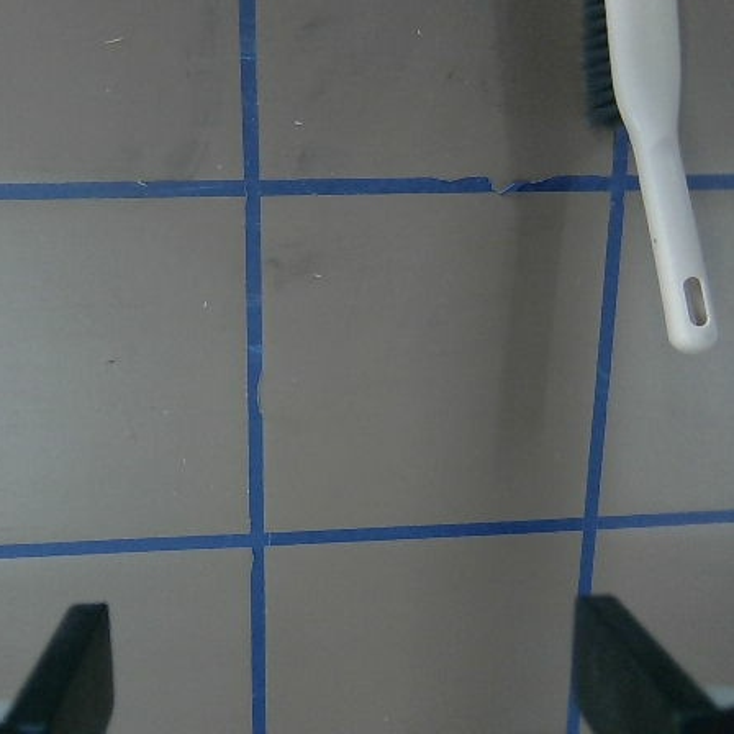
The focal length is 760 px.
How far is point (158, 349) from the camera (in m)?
0.492
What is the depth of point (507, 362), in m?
0.513
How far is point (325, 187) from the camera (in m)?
0.478
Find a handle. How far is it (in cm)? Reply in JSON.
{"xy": [662, 181], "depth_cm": 42.9}
